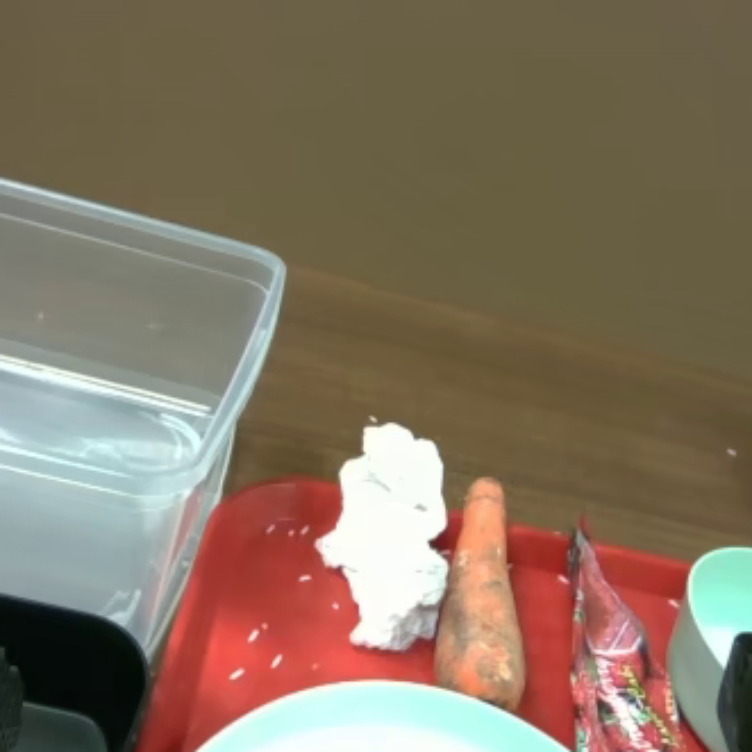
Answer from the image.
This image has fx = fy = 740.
[request] How far should I advance the hand so its fingertips are level with the red tray at column 264, row 591?
[A] 110 mm
[B] 179 mm
[reply] B
[request] How far are you from the orange carrot at column 482, row 644? Measure from the fingertips.
[A] 109 mm
[B] 197 mm
[C] 60 mm
[D] 357 mm
[reply] B
[request] Is the red tray at column 264, row 591 further left than the gripper is?
[A] Yes
[B] No
[reply] A
